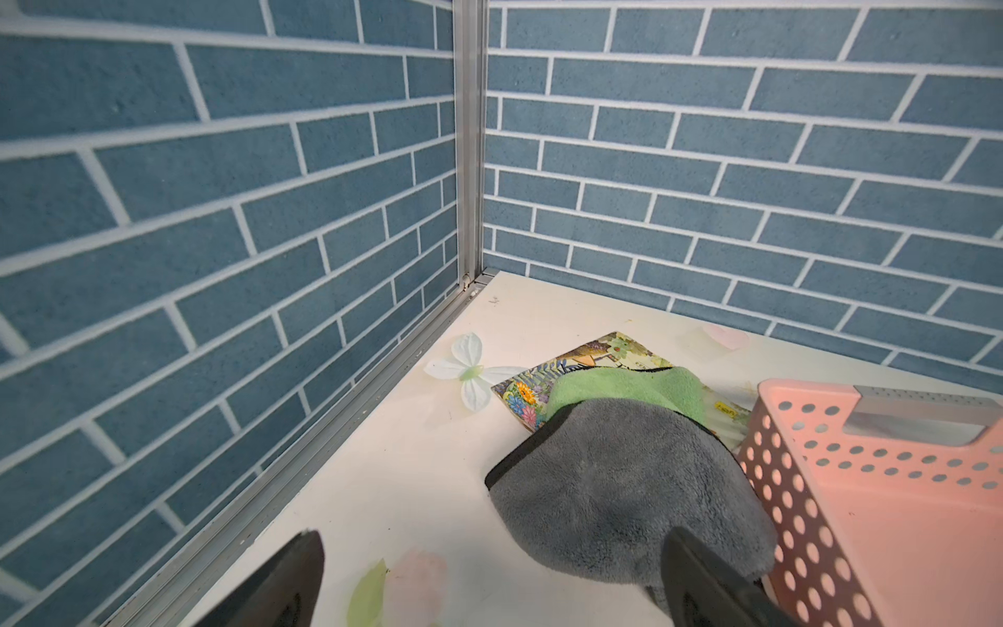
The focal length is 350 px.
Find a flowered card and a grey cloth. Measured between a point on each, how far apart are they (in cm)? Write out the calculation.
Flowered card: pixel (597, 353), depth ≈ 40.0 cm
Grey cloth: pixel (613, 488), depth ≈ 23.0 cm
Offset across the image ≈ 8.3 cm
Depth offset = 40.0 - 23.0 = 17.0 cm
Distance = √(offset across the image² + depth offset²) = √(8.3² + 17.0²) = 18.9 cm
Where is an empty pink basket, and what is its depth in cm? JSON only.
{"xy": [889, 521], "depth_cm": 25.9}
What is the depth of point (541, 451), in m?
0.249
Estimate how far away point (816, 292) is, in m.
0.420
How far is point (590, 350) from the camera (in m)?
0.404
